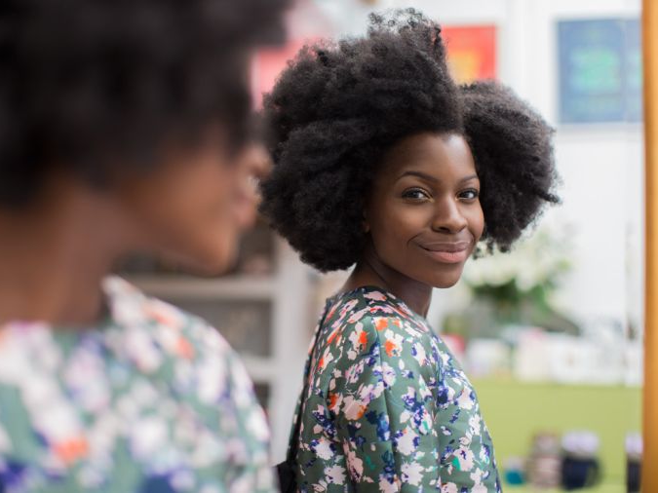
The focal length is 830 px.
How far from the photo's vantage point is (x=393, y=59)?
1290 mm

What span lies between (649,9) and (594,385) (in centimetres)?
209

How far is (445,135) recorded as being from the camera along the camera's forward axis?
129 centimetres

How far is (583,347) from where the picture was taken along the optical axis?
146 inches

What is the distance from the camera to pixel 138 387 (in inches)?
29.3

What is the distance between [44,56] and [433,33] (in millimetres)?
844

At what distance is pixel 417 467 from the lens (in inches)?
44.1

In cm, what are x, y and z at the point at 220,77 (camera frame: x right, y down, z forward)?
(-9, -14, 69)

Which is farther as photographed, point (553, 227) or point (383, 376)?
point (553, 227)

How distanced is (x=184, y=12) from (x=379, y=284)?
2.42ft

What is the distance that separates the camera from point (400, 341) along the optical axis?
1180mm

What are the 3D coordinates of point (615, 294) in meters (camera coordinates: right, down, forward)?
(1.42, 0.24, 4.12)

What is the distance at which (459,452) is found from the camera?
119cm

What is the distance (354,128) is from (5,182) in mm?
729

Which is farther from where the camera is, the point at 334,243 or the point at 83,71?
the point at 334,243

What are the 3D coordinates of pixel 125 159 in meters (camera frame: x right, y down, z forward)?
(-0.16, -0.07, 0.67)

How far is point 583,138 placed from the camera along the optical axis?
4248mm

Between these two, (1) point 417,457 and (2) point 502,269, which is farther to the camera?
(2) point 502,269

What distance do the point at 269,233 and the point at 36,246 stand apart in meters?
3.26

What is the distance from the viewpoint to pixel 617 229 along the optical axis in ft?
13.6

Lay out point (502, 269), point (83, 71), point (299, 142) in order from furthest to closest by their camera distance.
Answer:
point (502, 269), point (299, 142), point (83, 71)

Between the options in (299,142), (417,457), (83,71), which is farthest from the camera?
(299,142)

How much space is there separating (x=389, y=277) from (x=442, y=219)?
0.46 ft
